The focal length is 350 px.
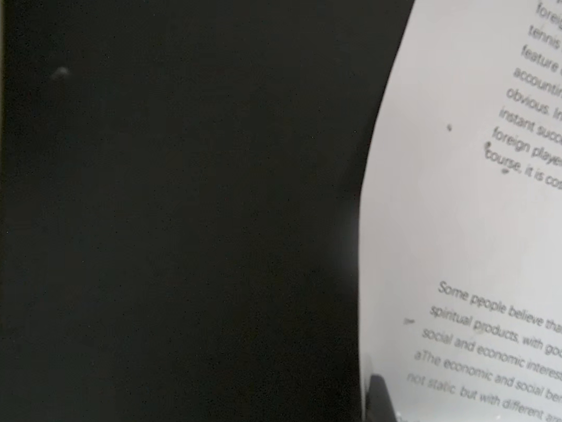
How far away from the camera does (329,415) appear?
0.321ft

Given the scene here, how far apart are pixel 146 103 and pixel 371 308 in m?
0.072

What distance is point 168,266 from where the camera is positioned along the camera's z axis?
3.72 inches

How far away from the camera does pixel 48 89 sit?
9.0 cm

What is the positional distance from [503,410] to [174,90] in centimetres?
11.8

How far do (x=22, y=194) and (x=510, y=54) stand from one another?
121mm

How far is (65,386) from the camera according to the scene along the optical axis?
99mm

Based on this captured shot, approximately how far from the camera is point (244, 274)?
9.4 cm

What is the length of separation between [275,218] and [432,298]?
0.153ft

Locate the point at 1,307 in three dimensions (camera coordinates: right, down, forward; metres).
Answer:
(-0.060, 0.020, 0.097)

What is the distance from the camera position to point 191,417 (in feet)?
0.325

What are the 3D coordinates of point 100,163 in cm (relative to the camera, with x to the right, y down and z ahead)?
(-3.9, -1.0, 9.2)

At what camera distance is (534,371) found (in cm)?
8.9

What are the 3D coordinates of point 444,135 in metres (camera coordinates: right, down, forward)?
(0.043, -0.019, 0.085)

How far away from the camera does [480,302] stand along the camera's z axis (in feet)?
0.291

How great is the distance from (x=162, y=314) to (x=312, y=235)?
4.0 centimetres

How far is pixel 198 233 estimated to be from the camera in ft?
0.306
